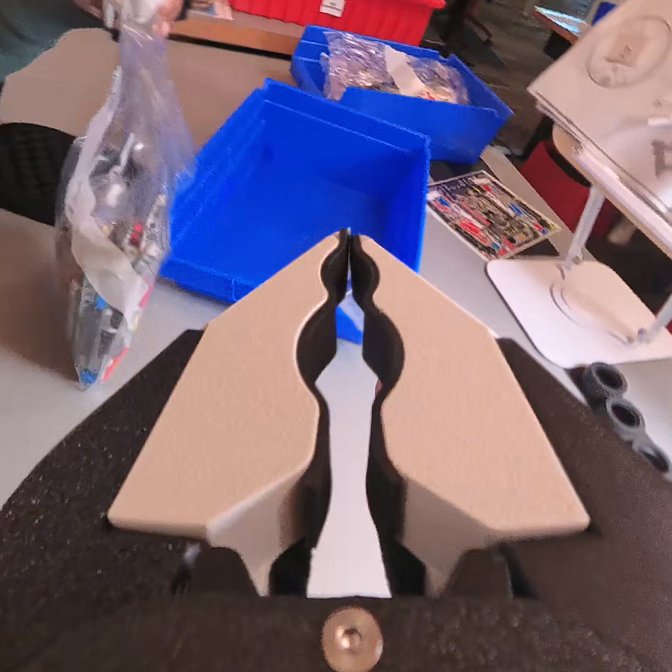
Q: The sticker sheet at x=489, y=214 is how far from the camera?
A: roughly 28.2 inches
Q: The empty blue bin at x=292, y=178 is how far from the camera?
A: roughly 25.2 inches
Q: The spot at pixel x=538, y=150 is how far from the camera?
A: roughly 87.6 inches
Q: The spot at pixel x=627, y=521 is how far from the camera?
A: roughly 2.6 inches
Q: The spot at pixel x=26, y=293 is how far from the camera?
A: roughly 16.8 inches
